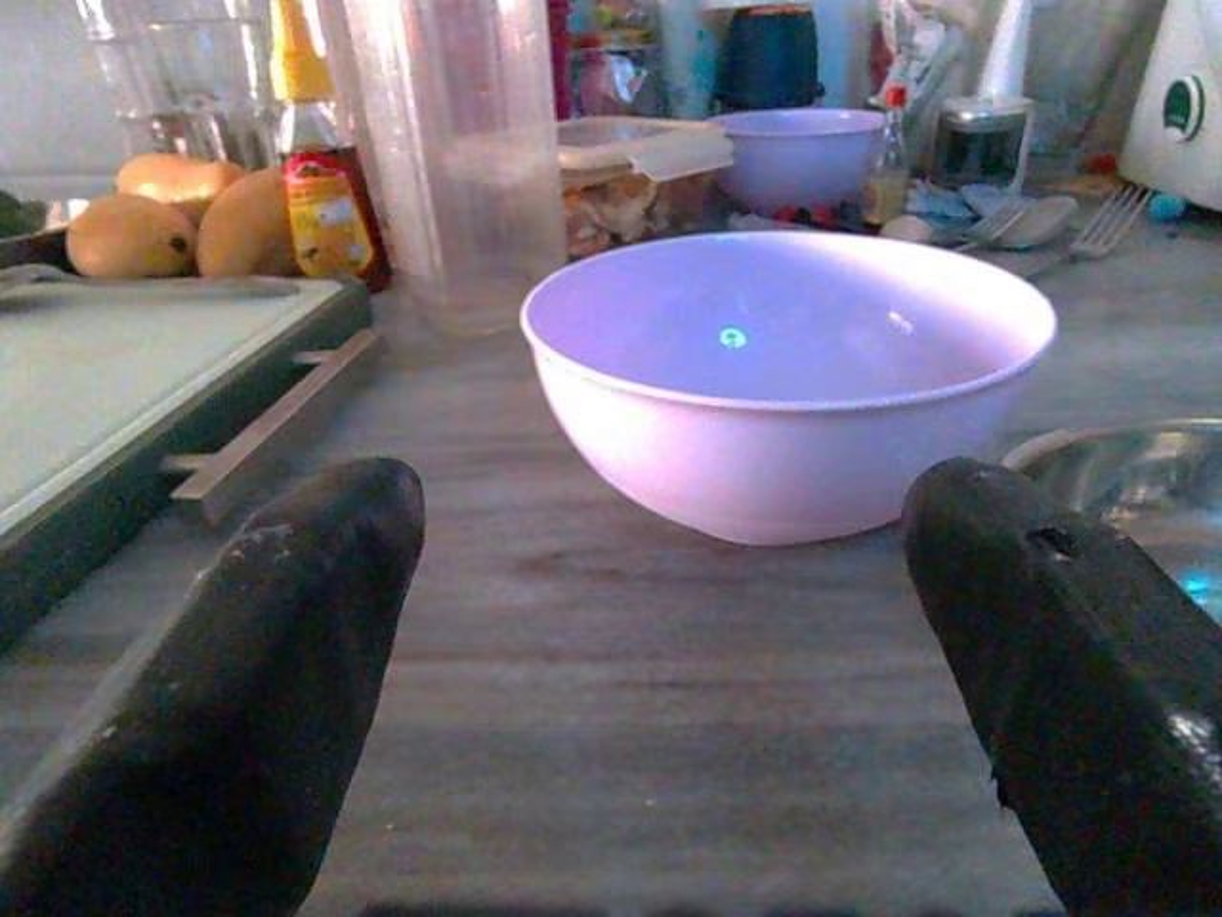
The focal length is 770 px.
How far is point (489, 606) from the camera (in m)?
0.20
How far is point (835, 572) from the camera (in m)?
0.20
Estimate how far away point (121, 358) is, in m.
0.31
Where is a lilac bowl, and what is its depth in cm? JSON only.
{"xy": [783, 383], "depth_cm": 25.8}
